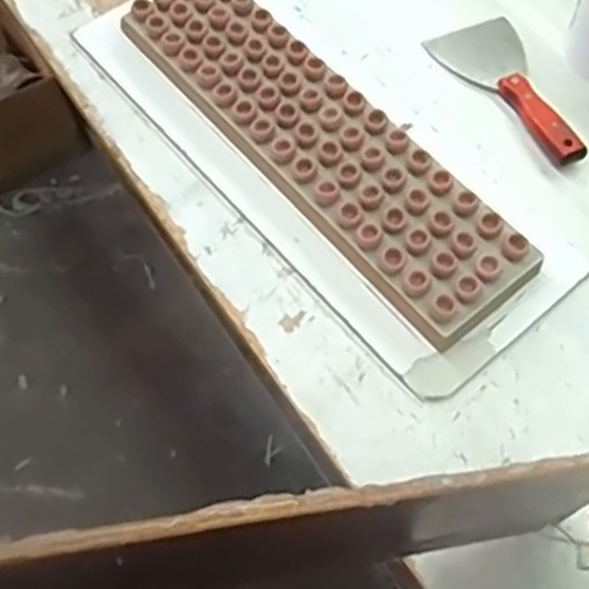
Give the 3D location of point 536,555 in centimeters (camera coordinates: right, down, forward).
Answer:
(17.5, 18.9, 59.9)

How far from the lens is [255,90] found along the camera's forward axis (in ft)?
2.566

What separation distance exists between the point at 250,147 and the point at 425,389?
0.273 metres

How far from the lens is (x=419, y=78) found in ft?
2.746

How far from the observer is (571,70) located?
2.679 feet

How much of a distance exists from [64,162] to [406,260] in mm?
1299

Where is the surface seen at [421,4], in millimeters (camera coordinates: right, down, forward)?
(138, -317, 888)

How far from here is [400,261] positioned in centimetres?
68.0

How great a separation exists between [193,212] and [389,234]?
187 mm

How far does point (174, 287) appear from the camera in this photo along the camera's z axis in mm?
1634

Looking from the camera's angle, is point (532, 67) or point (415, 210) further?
point (532, 67)

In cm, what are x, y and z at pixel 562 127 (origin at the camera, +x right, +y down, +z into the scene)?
(25.5, -15.9, 76.8)

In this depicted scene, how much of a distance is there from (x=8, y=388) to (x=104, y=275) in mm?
270

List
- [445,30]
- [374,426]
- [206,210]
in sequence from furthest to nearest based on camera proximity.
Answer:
[445,30], [206,210], [374,426]

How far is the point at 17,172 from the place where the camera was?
1.759m

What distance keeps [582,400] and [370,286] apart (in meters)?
0.196

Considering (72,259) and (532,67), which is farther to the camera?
(72,259)

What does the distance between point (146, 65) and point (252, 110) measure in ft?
0.449

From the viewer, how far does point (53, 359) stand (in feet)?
5.250

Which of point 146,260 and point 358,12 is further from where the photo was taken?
point 146,260

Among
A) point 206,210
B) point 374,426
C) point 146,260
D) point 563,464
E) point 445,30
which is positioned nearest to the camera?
point 563,464

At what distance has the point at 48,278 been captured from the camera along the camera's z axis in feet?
5.550

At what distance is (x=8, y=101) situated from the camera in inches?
65.81
